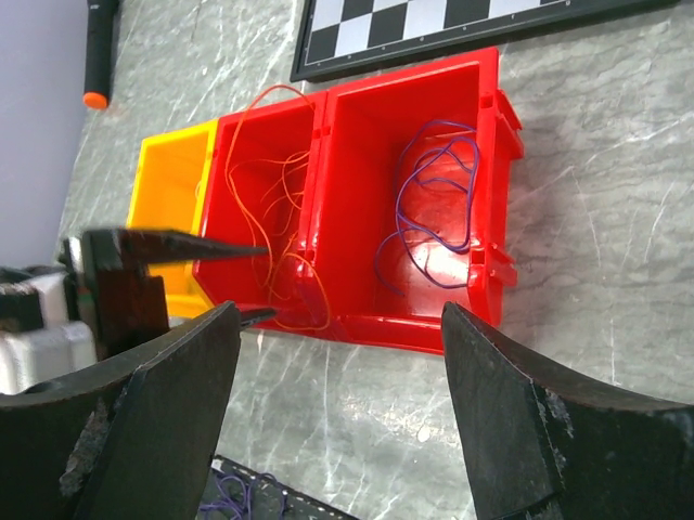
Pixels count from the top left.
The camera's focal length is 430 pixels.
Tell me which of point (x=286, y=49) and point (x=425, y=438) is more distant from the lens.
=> point (x=286, y=49)
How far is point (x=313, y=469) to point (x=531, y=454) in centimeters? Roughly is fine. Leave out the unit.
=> 31
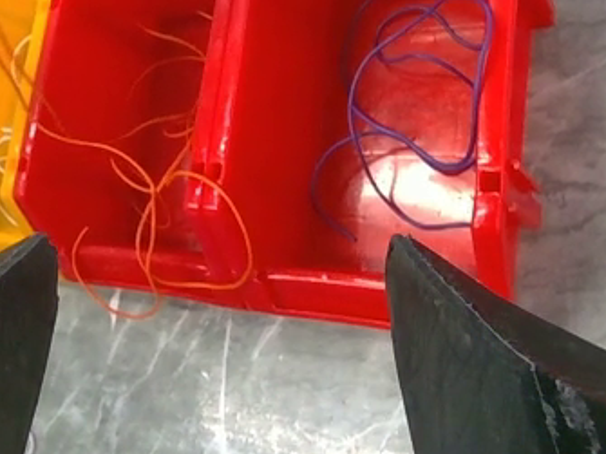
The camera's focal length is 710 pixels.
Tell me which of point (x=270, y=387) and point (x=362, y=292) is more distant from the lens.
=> point (x=270, y=387)
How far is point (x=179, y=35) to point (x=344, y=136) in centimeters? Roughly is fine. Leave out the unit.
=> 13
